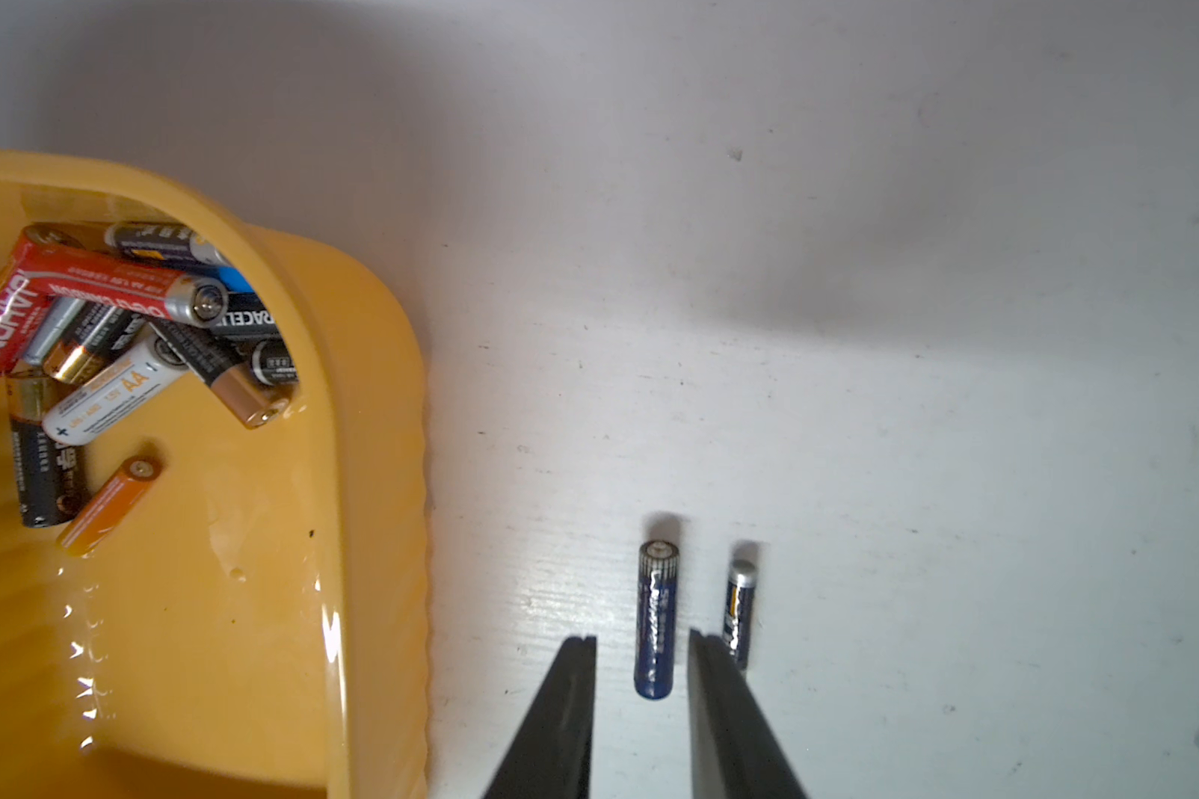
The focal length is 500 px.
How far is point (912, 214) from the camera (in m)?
0.15
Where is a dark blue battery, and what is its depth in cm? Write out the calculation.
Location: (657, 551)
Edges: (653, 699), (660, 541)
Apparent size = sqrt((660 - 653)^2 + (699 - 541)^2) = 158 px
Actual size ≈ 4.9 cm
Depth = focal length * actual size / apparent size = 500 * 4.9 / 158 = 15.5 cm
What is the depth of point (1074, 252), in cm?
14.7
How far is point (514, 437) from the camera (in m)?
0.17
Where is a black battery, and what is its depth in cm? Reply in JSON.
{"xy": [48, 464], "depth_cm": 16.9}
